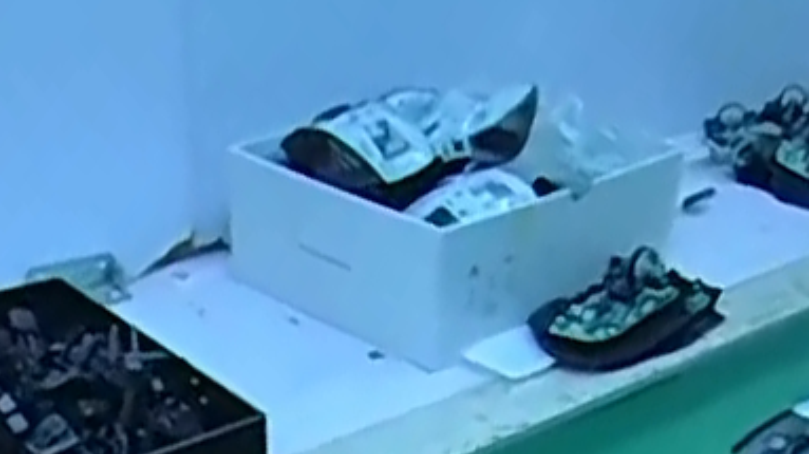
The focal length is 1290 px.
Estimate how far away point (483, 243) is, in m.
0.799
